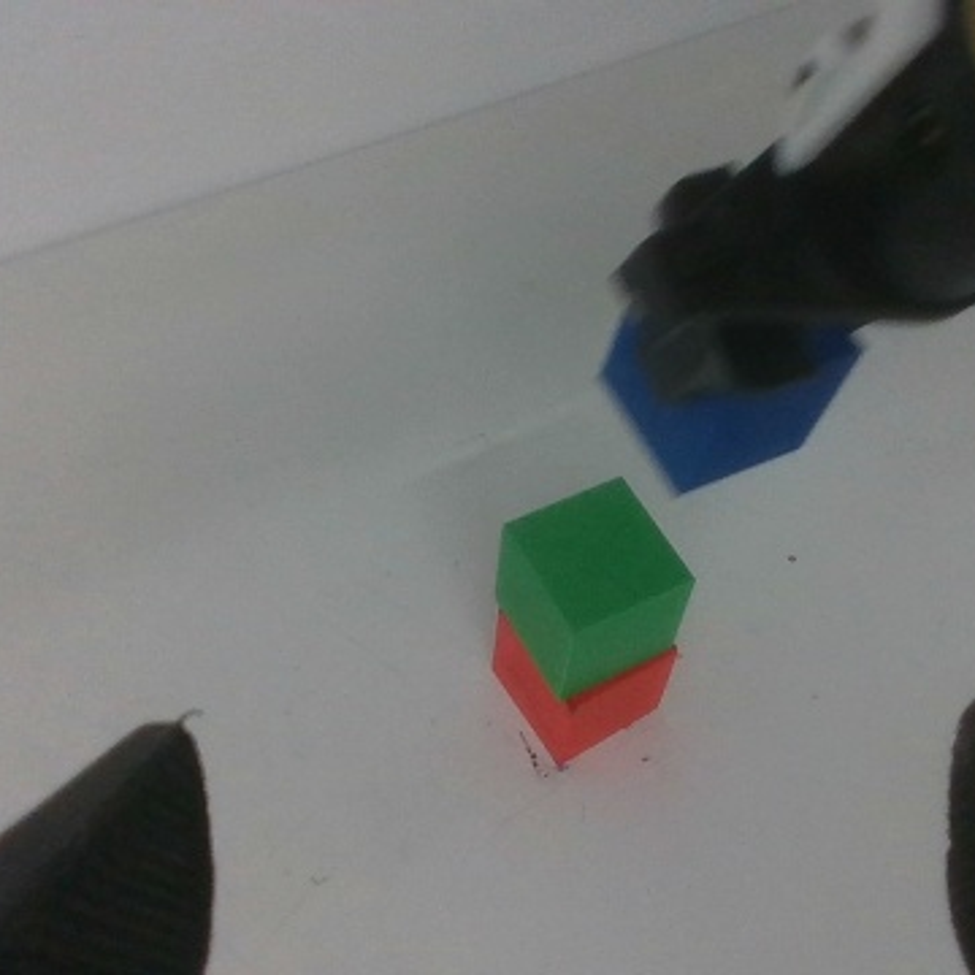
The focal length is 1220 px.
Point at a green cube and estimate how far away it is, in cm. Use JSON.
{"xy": [597, 583], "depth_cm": 41.4}
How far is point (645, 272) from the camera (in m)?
0.293
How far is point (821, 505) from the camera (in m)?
0.565
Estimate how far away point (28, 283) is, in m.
0.624
